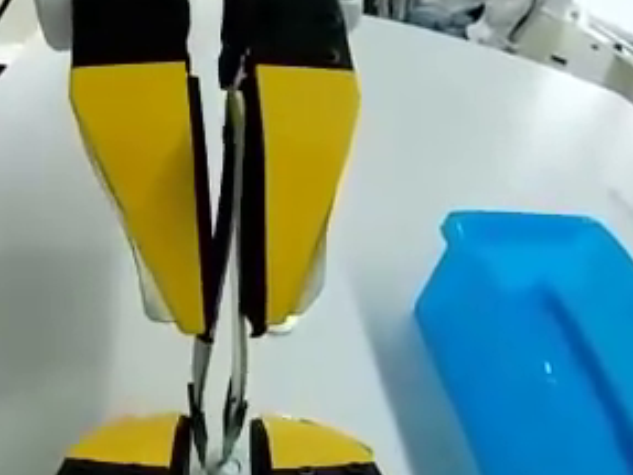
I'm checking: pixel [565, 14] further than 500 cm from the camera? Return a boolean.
false
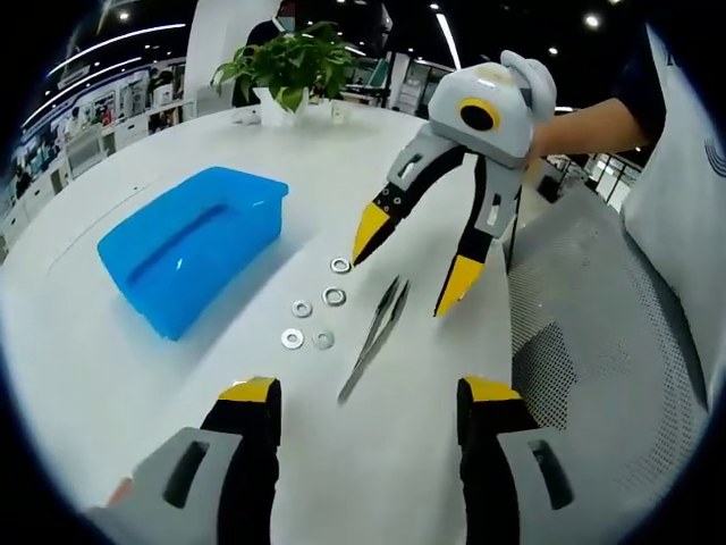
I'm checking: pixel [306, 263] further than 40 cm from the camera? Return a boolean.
false
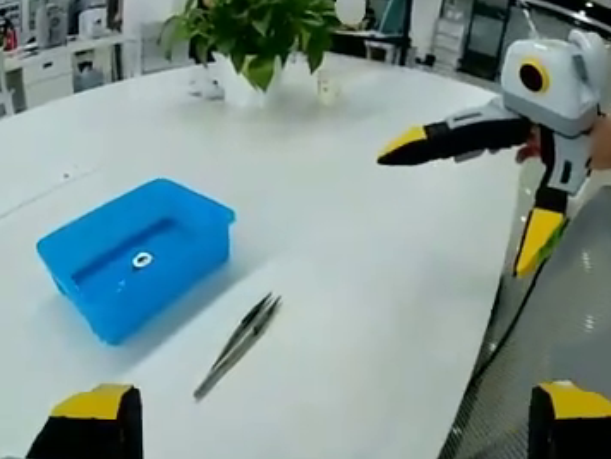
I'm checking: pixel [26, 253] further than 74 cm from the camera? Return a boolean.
false
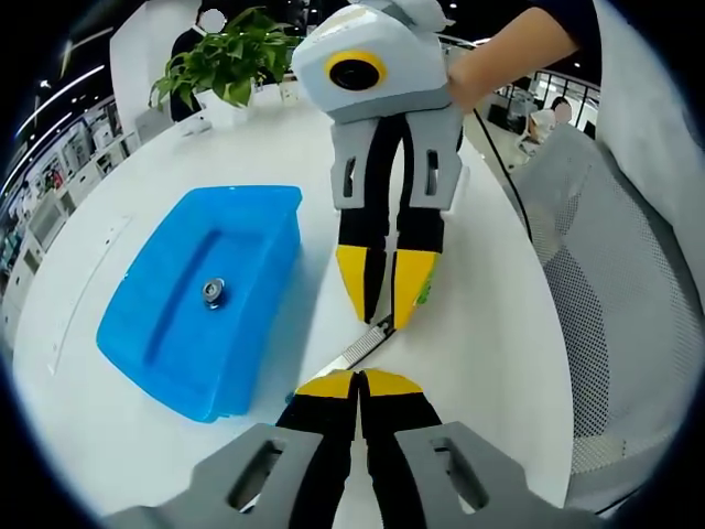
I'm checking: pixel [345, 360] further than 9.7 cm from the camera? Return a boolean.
true
